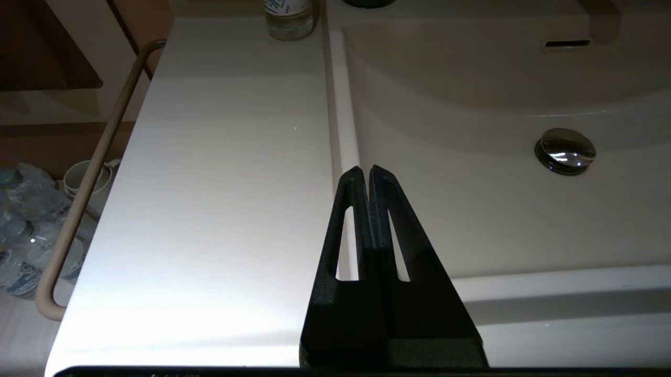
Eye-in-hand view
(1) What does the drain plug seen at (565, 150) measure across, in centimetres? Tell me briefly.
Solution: 7 centimeters, roughly.
